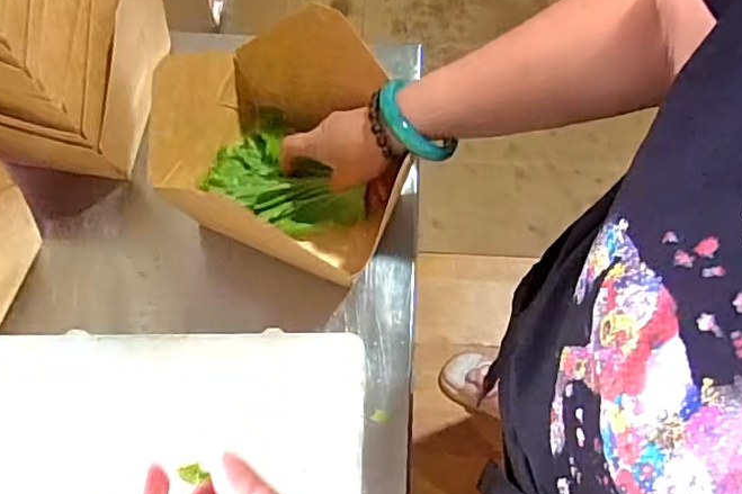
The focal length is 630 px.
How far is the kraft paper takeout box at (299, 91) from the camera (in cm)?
53.6
